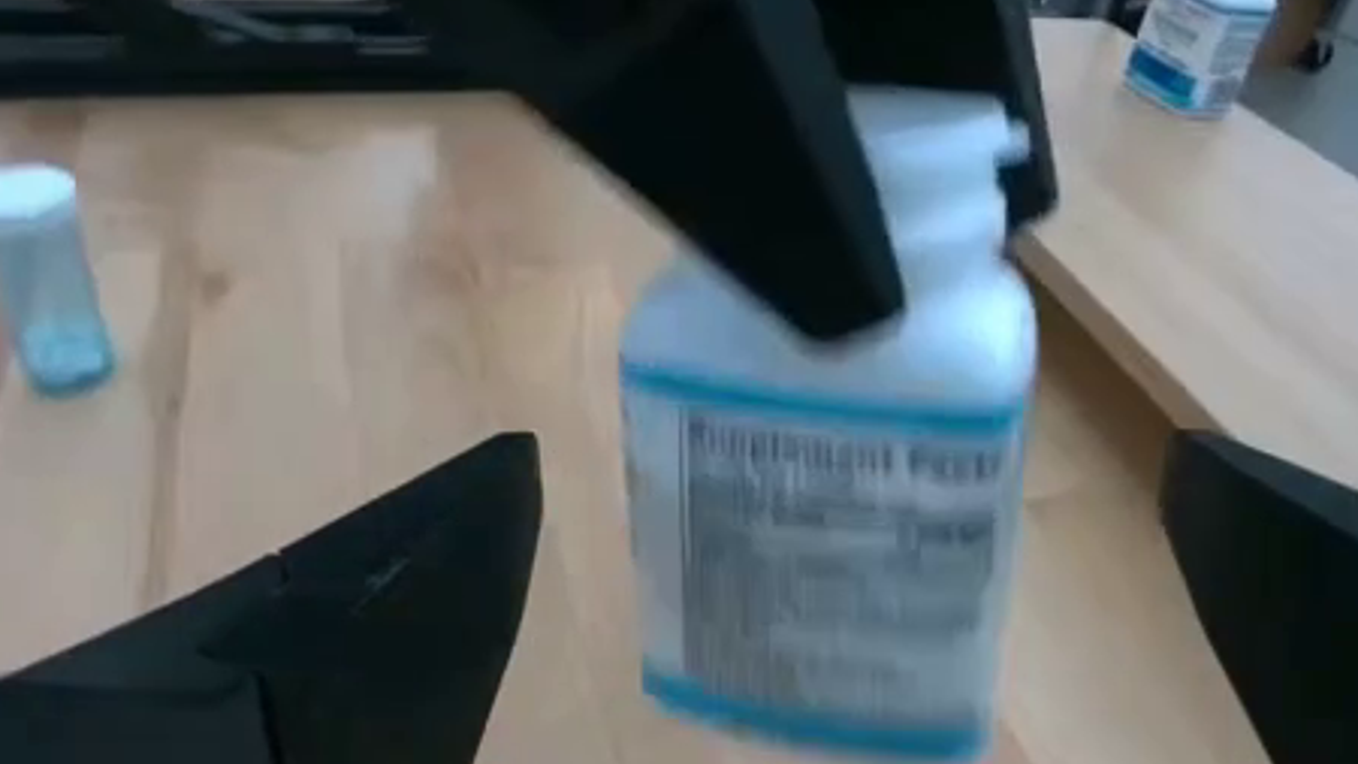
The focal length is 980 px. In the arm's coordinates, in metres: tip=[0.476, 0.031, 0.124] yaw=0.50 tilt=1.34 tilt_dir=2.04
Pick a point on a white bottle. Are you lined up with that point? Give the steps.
White bottle: pixel (822, 457)
Going straight down, the gripper lands at: (849, 466)
Offset right in the image ≈ -0.003 m
Offset up in the image ≈ 0.001 m
Image right, in the arm's axes = (cos(yaw), sin(yaw)) = (cos(0.50), sin(0.50)) = (0.878, 0.479)
Image up, in the arm's axes = (-sin(yaw), cos(yaw)) = (-0.479, 0.878)
Move = offset right × image right + offset up × image up = -0.003 × (0.878, 0.479) + 0.001 × (-0.479, 0.878) = (-0.003, -0.001) m
New position = tip + move = (0.476, 0.031) + (-0.003, -0.001) = (0.473, 0.030) m
Length of the move = √((-0.003)² + (-0.001)²) = 0.003 m
Lined up (within 0.02 m)? 0.003 < 0.02, so yes
